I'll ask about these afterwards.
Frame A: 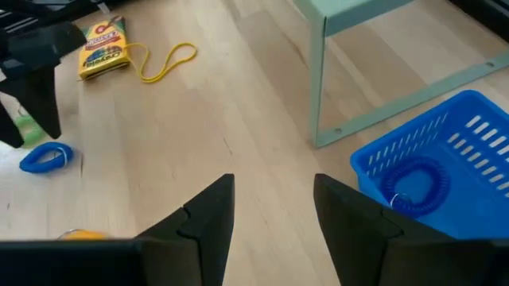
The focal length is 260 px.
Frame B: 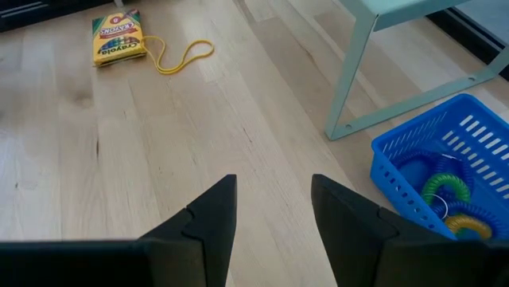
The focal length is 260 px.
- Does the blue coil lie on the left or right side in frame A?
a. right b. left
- a. right
